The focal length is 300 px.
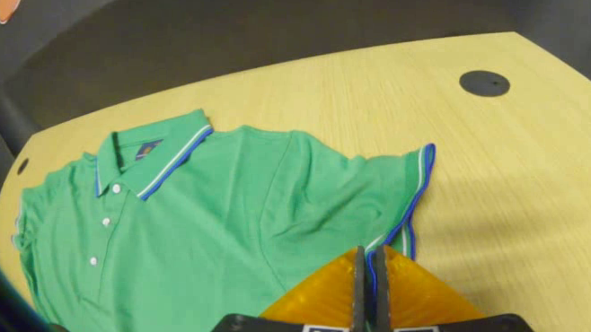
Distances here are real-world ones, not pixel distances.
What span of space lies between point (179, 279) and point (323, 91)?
0.796 ft

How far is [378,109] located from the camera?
24.8 centimetres

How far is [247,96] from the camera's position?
0.33m

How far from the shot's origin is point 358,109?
0.839 feet

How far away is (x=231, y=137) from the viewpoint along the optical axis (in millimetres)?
266

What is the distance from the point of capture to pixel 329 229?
171mm

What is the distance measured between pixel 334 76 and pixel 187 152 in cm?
18.7

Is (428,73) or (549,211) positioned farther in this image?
(428,73)

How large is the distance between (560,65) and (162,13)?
0.52 metres

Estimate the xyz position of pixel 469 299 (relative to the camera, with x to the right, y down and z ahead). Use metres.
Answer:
(0.085, 0.088, 0.119)

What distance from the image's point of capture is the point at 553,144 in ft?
0.52

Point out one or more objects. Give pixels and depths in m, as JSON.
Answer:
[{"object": "table", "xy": [561, 187], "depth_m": 0.134}]

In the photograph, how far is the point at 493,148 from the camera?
17.9 cm

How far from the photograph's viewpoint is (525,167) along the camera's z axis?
0.515ft

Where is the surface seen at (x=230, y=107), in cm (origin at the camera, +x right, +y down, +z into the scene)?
(-7.8, -7.3, 32.2)

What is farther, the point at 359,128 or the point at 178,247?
the point at 359,128

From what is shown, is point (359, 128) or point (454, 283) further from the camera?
point (359, 128)

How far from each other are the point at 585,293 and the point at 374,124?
8.76 inches
